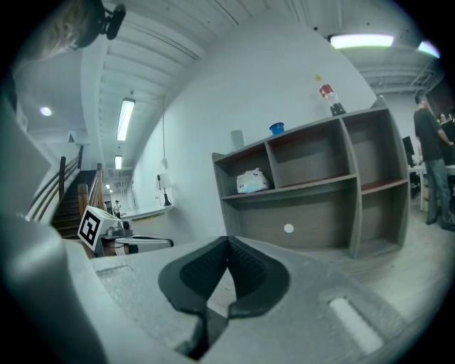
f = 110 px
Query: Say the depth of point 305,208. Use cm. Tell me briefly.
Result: Somewhere near 44.5 cm.
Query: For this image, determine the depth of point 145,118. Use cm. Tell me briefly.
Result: I'd say 178.8 cm.
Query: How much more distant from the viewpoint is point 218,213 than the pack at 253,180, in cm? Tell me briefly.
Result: Approximately 30.5 cm.
